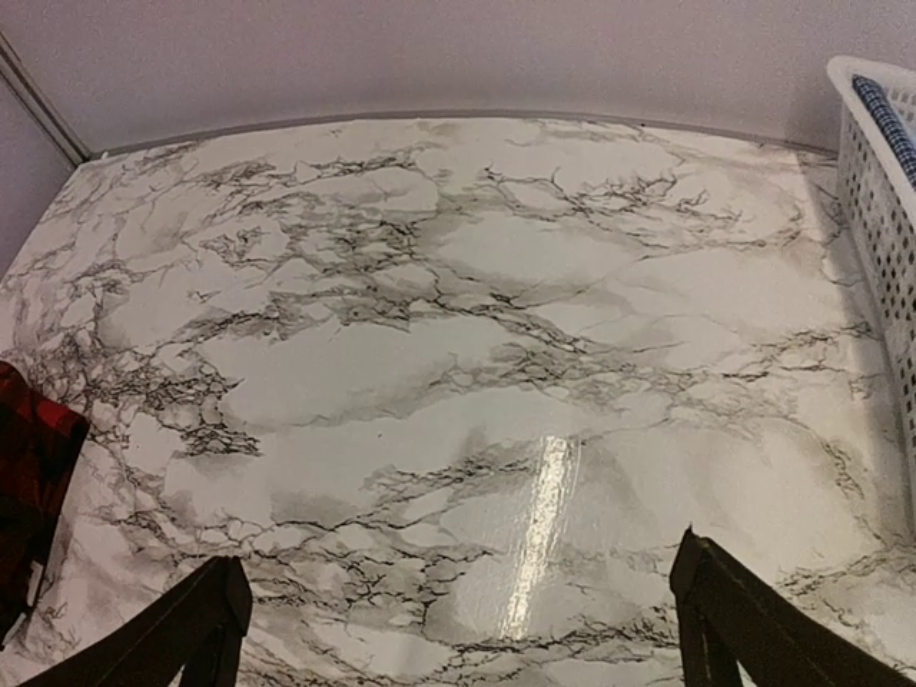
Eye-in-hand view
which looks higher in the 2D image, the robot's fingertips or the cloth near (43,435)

the cloth near (43,435)

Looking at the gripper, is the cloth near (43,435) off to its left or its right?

left

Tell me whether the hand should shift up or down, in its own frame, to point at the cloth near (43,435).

down

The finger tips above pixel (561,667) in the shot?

yes

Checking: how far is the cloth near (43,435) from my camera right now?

30.6 centimeters

